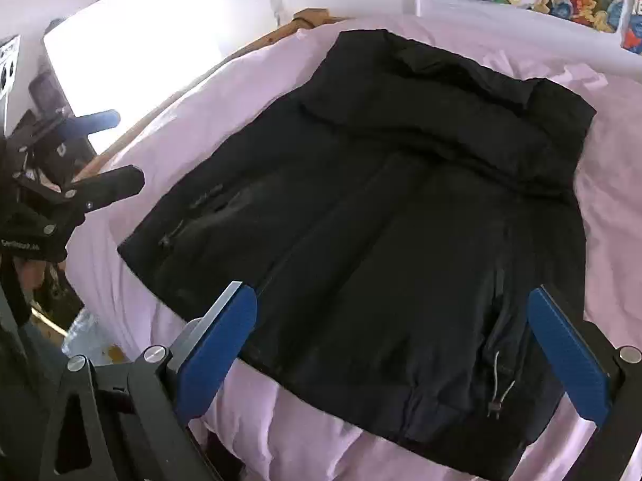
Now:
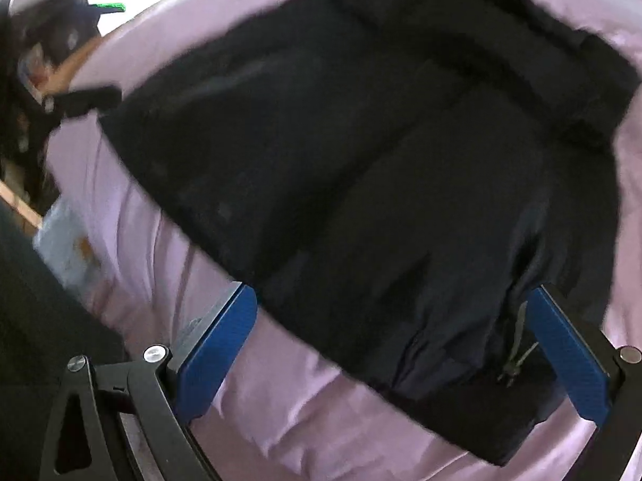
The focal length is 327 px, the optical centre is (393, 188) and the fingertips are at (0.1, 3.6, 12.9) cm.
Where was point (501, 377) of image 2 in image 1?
[489, 414]
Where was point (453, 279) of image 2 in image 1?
[431, 348]
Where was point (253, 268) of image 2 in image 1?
[278, 362]
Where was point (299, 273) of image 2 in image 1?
[314, 361]
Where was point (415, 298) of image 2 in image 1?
[405, 366]
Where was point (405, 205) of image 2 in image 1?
[387, 297]
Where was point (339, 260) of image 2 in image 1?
[343, 348]
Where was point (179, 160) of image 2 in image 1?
[201, 286]
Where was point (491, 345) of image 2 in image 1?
[474, 391]
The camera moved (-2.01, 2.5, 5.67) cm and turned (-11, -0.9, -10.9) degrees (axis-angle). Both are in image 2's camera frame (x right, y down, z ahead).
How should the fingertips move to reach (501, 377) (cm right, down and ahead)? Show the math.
Match in image 1: (489, 414)
Lens distortion: too large to triangulate
Depth ≈ 16.9 cm
Right of the camera ≈ 6.7 cm
Down from the camera ≈ 11.6 cm
From the fingertips = (right, down, depth) - fingertips = (6.7, 11.6, 16.9) - (0.1, 3.6, 12.9) = (6.6, 8.0, 4.0) cm
Is that point where the fingertips would close? no
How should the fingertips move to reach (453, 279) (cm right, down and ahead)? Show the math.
Match in image 1: (431, 348)
Lens distortion: large, but it has little effect on this depth
Without the rotation = (431, 348) rotated by (11, 0.9, 10.9) degrees = (410, 281)
Shift in x = 410 - 453 = -43 px
Pixels from centre = 410 - 393 = 17 px
Depth = (focal length × move right - pixels from centre × move ahead) / shift = (327 × (-2.01) - 17 × 5.67) / (-43) = (-657.27 - 96.39) / (-43) = -753.66 / (-43) = 17.5 cm
Right of the camera ≈ 3.3 cm
Down from the camera ≈ 5.1 cm
From the fingertips = (right, down, depth) - fingertips = (3.3, 5.1, 17.5) - (0.1, 3.6, 12.9) = (3.2, 1.5, 4.6) cm
Is that point where the fingertips would close? no
